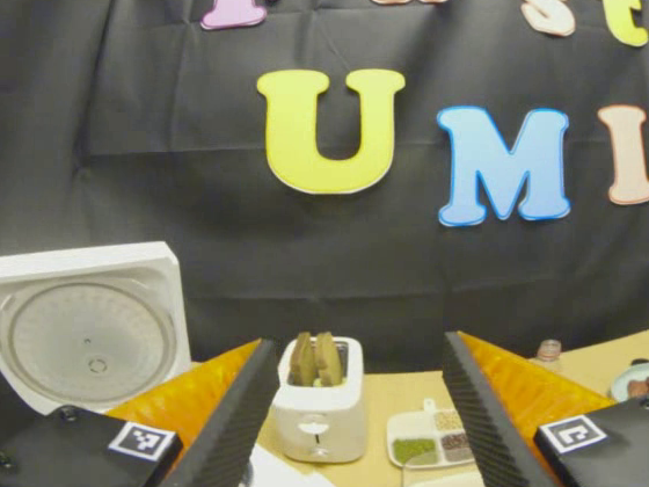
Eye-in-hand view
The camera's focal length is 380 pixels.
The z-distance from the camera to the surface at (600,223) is 0.786 metres.
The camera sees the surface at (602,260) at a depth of 0.801 metres.
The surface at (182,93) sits 0.827 metres from the camera.
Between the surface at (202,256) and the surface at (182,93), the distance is 0.476 metres.
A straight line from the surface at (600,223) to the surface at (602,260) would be 0.118 metres long.
